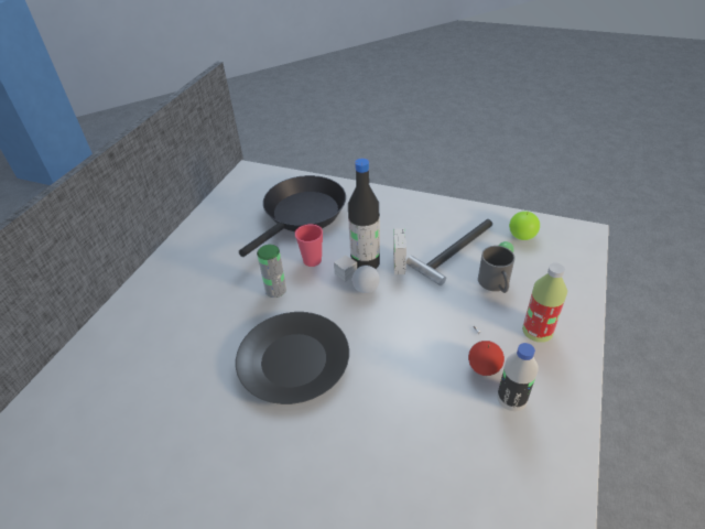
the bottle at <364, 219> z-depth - 1.22 m
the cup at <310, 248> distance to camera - 1.31 m
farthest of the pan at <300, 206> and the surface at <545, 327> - the pan at <300, 206>
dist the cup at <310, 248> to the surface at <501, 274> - 0.47 m
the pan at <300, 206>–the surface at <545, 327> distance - 0.77 m
